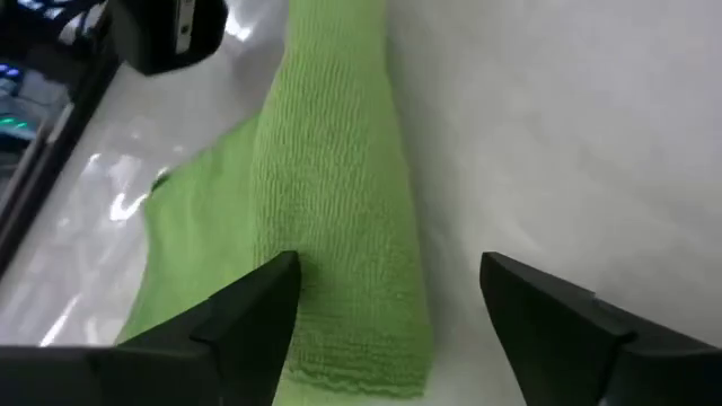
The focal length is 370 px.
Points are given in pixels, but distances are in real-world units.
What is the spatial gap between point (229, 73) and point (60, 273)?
0.267m

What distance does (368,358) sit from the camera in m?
0.114

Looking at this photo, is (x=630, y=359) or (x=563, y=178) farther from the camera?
(x=563, y=178)

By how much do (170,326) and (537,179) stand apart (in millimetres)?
108

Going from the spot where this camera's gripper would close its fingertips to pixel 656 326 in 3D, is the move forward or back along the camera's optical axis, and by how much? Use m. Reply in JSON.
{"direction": "back", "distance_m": 0.048}

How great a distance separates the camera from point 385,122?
0.441 ft

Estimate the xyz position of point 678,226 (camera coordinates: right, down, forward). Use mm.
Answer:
(82, 5, 94)

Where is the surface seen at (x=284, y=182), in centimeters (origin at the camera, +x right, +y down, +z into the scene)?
(-2.8, -0.8, 12.7)

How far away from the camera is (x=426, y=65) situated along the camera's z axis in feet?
0.500

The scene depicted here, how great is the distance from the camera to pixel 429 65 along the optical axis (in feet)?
0.499

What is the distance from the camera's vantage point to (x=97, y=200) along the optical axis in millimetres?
330

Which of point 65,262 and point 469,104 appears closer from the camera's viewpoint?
point 469,104

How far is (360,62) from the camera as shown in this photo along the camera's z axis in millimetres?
138

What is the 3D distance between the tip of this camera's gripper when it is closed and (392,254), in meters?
0.010

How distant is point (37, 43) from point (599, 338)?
0.475 metres

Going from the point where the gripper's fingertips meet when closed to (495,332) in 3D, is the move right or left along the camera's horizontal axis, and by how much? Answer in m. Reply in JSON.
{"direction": "right", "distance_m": 0.031}

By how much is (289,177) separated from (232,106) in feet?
0.432

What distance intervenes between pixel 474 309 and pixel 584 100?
0.246ft

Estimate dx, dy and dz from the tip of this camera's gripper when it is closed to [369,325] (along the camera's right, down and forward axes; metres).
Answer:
(-0.008, 0.018, 0.005)

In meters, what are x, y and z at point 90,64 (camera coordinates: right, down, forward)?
(-0.281, -0.145, 0.371)

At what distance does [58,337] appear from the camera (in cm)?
31.1

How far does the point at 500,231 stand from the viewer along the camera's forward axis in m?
0.120

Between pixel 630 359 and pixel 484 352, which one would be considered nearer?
pixel 630 359

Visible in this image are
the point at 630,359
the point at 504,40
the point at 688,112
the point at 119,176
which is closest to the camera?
the point at 630,359

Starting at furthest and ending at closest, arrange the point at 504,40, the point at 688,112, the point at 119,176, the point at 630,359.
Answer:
the point at 119,176 > the point at 504,40 > the point at 688,112 > the point at 630,359

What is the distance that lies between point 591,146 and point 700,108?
26 mm

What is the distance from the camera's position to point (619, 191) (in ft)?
0.339
